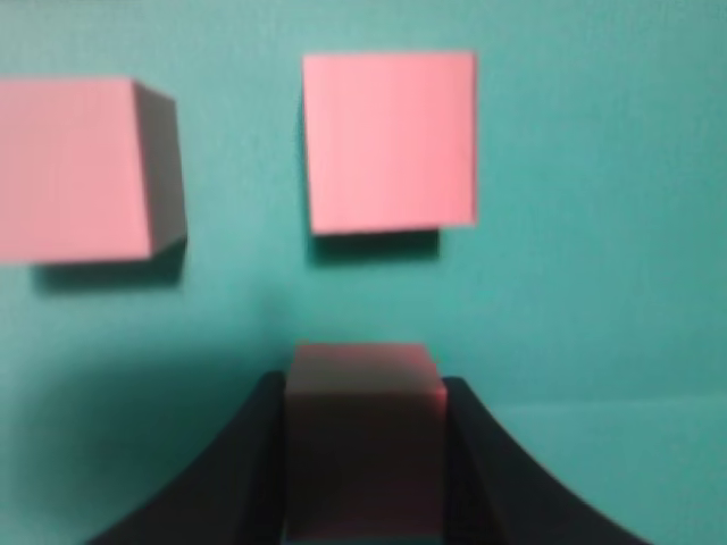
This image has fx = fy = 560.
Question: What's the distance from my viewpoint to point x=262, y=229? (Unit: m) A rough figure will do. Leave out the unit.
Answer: 0.12

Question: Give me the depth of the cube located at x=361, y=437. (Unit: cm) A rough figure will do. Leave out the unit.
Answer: 10

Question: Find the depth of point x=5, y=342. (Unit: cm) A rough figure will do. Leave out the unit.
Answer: 12

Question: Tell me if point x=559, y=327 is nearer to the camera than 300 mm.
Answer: yes

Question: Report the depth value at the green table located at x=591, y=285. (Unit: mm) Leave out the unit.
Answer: 135

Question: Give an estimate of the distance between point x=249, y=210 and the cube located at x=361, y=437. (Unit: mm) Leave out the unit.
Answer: 54

